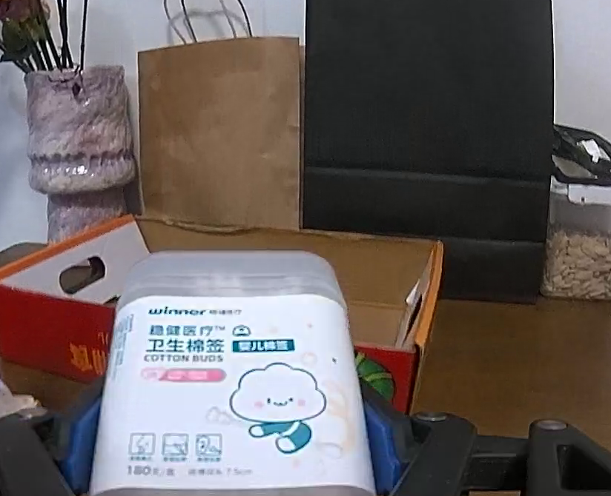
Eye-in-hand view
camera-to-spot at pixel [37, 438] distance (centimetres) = 8.0
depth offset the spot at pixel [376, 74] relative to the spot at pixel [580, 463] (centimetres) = 43.2
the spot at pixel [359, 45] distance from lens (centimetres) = 50.8
